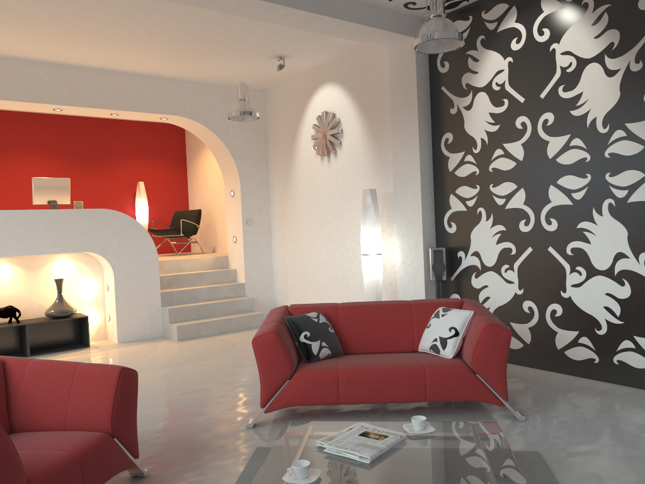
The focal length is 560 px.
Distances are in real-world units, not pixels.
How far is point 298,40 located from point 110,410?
186 inches

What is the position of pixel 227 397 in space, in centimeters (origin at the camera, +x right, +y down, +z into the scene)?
(-79, 129, 464)

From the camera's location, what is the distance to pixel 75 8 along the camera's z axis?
5165 millimetres

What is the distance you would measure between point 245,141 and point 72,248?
2.90 m

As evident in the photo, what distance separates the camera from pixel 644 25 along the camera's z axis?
4.23 meters

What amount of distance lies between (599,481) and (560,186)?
266 cm

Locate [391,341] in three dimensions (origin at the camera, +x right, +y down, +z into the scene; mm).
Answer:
(546, 791, 4424)

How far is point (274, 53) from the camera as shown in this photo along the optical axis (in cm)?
674

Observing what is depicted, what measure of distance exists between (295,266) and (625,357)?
4663 millimetres

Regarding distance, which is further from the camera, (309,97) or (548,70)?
(309,97)

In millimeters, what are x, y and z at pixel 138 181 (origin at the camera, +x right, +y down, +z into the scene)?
(-3414, -1130, 10387)

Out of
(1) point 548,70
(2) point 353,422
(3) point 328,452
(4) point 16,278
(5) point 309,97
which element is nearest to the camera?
(3) point 328,452

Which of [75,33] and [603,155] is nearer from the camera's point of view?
[603,155]

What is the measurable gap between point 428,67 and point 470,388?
3.55 m

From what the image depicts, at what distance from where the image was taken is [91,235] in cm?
701

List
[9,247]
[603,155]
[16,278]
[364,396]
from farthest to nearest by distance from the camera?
1. [16,278]
2. [9,247]
3. [603,155]
4. [364,396]

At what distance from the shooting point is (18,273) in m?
6.91

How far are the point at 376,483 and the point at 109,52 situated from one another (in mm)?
5846

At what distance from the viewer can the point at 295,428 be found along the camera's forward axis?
3.04 meters

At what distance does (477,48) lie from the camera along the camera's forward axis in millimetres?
5428

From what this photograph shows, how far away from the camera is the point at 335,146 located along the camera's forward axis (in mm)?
7252

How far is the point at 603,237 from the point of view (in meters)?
4.55
